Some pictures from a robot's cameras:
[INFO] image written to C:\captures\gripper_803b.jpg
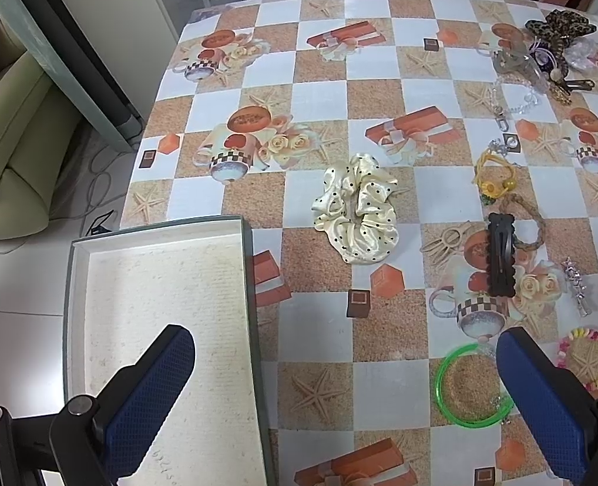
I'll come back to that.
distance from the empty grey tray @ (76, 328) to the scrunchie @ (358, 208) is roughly 32 cm
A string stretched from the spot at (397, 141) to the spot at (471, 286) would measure 17 cm.
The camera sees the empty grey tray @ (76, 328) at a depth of 33 cm.
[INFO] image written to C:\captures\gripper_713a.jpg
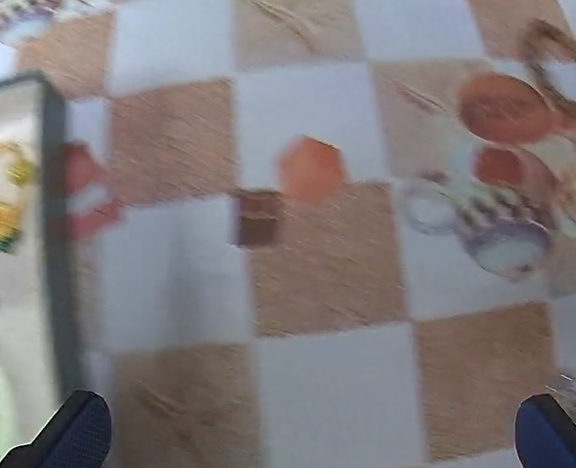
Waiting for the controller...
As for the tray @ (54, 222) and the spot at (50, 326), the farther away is the tray @ (54, 222).
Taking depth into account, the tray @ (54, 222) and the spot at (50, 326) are 5 cm apart.
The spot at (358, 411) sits 19 cm from the camera.
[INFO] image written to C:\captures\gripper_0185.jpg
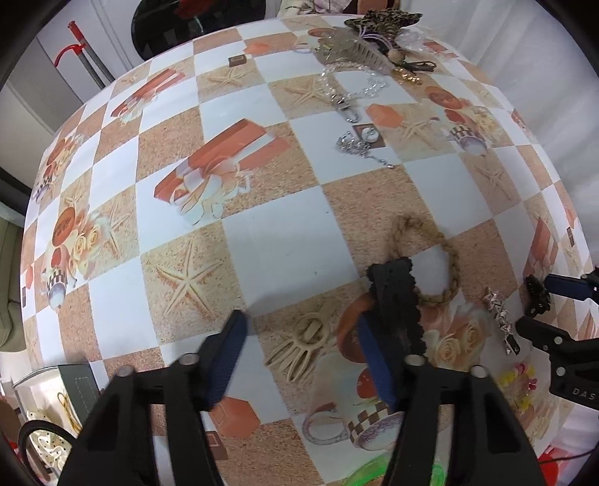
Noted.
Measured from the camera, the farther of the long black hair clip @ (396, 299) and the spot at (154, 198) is the spot at (154, 198).
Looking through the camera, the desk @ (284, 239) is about 13 cm away.
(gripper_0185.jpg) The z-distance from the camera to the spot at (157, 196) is 14 cm.
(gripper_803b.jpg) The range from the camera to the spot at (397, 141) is 37 cm.
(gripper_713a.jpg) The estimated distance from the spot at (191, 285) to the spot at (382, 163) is 10 cm.
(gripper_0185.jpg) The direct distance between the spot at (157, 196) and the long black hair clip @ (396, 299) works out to 17 cm.
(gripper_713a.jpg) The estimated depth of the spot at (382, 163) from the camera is 22 cm.
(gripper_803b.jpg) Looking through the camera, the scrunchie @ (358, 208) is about 32 cm away.
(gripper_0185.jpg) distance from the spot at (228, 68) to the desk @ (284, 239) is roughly 21 cm
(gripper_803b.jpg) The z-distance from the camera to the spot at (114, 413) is 7 cm.
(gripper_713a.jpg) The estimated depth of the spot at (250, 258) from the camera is 21 cm.
